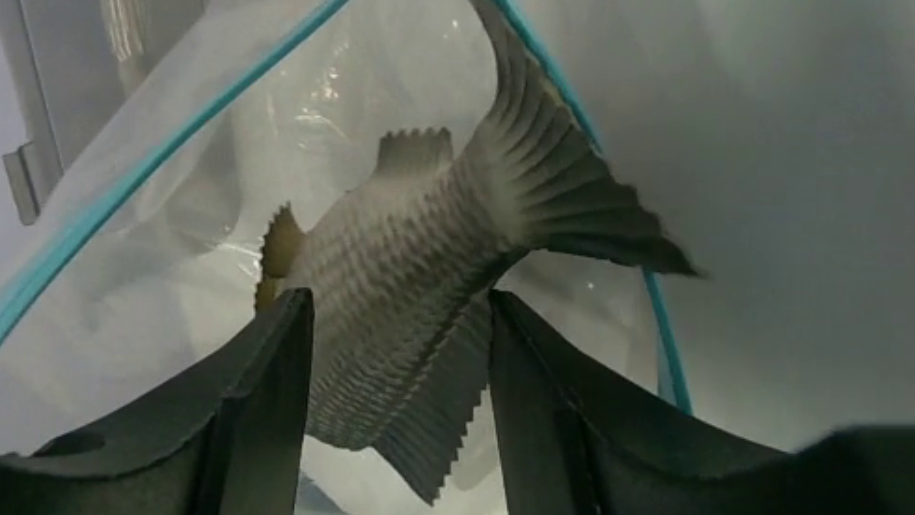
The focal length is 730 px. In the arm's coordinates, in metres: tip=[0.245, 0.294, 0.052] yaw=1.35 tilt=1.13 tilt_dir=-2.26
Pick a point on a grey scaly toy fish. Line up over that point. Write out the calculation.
Grey scaly toy fish: pixel (401, 262)
Spot straight below the gripper: (403, 306)
Gap right in the picture ≈ -0.002 m
Gap up in the picture ≈ 0.009 m
Picture right, in the arm's axes = (cos(yaw), sin(yaw)) = (cos(1.35), sin(1.35)) = (0.219, 0.976)
Picture up, in the arm's axes = (-sin(yaw), cos(yaw)) = (-0.976, 0.219)
Move = gap right × picture right + gap up × picture up = -0.002 × (0.219, 0.976) + 0.009 × (-0.976, 0.219) = (-0.009, 0.000) m
New position = tip + move = (0.245, 0.294) + (-0.009, 0.000) = (0.236, 0.294) m
Length of the move = √((-0.009)² + 0.000²) = 0.009 m
Lined up before the move (within 0.02 m)? 0.009 < 0.02, so yes
